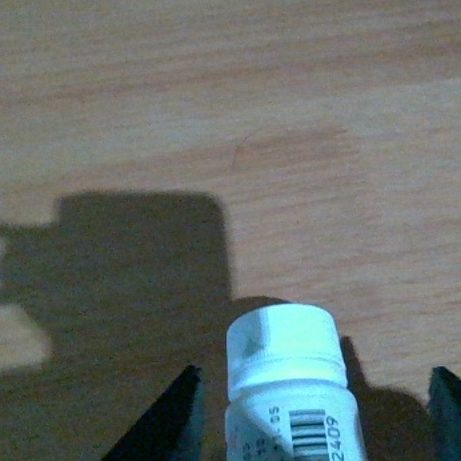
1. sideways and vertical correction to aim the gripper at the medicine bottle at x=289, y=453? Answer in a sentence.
That's 0.4 cm to the left and 0.6 cm down.
